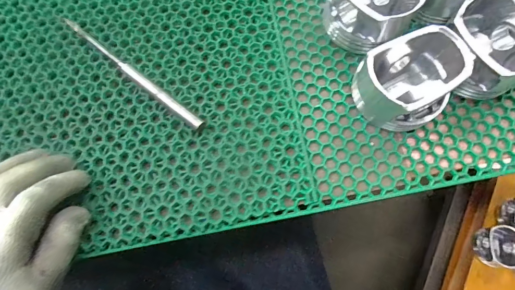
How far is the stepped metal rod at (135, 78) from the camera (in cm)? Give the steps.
Opposite edges: (64, 22), (201, 127)
Physical size: about 15.9 cm
Size in pixels = sqrt((201 - 64)^2 + (127 - 22)^2) = 173 px
Focal length: about 300 px
Depth = focal length * physical size / size in pixels = 300 * 15.9 / 173 = 27.6 cm
